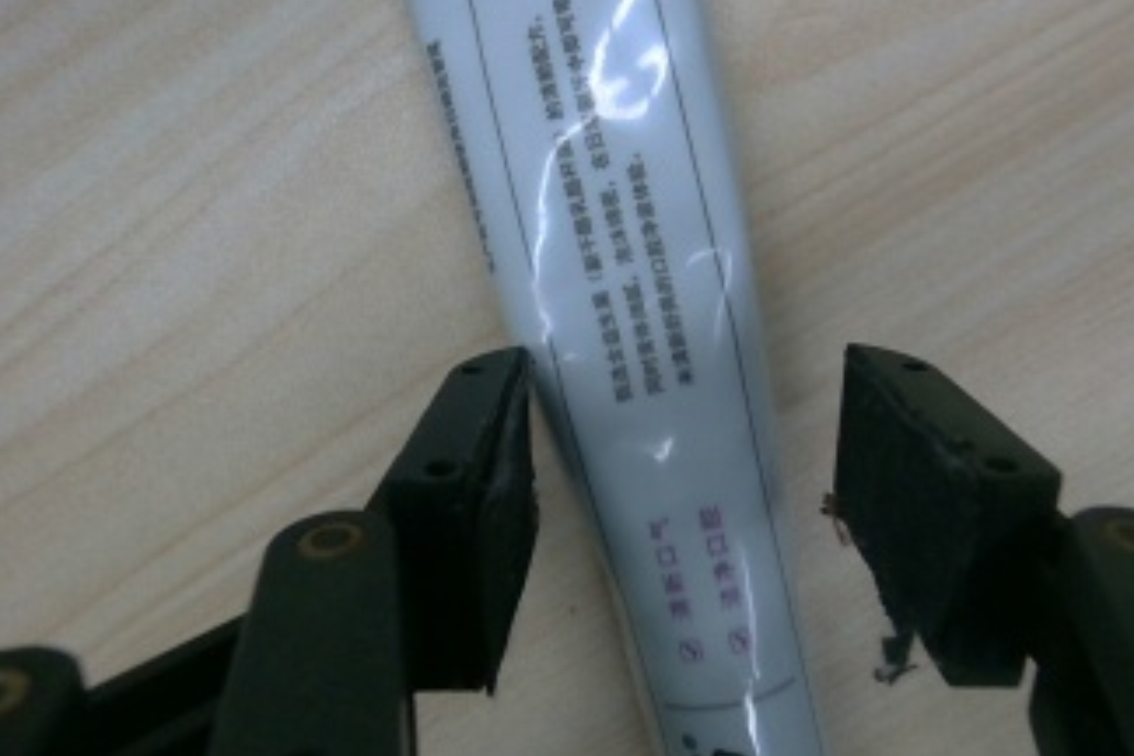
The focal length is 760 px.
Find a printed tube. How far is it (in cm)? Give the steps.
Position in the image: (638, 260)
Opposite edges: (532, 372), (757, 305)
Apparent span = sqrt((757 - 532)**2 + (372 - 305)**2) = 235 px
True span ~ 3.2 cm
Distance = focal length * true span / apparent span = 760 * 3.2 / 235 = 10.3 cm
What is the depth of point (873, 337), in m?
0.124
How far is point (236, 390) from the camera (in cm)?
12.2
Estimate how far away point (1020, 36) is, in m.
0.116
